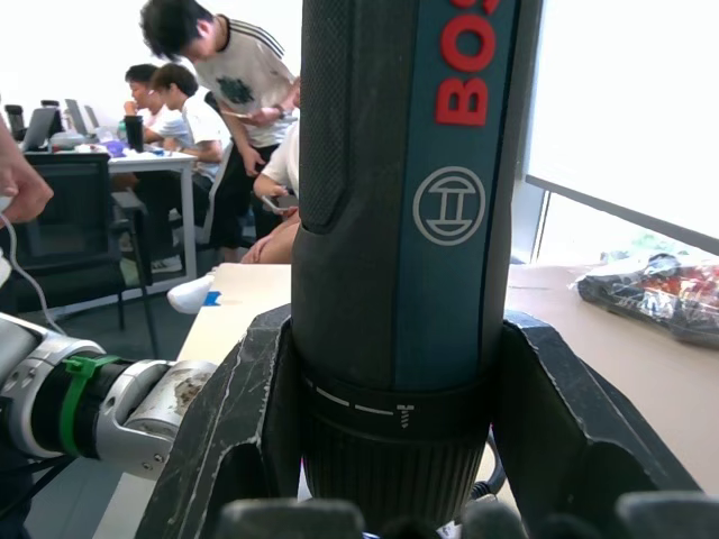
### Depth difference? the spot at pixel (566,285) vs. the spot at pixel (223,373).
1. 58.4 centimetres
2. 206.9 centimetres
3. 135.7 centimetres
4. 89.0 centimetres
1. 58.4 centimetres

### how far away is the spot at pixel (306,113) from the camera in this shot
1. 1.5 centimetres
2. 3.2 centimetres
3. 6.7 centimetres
3. 6.7 centimetres

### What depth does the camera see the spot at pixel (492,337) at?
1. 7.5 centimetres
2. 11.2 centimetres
1. 7.5 centimetres

